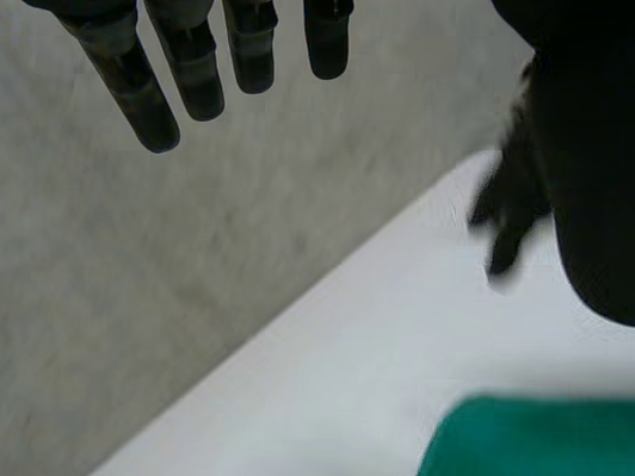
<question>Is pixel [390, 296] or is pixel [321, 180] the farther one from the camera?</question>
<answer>Pixel [321, 180], I'd say.</answer>
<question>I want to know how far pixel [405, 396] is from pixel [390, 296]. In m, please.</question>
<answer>I get 0.172 m.</answer>
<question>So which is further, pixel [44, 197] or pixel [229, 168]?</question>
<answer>Looks like pixel [229, 168].</answer>
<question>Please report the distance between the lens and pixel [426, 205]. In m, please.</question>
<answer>Its depth is about 0.724 m.</answer>
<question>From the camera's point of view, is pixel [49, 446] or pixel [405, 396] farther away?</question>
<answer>Looks like pixel [49, 446].</answer>
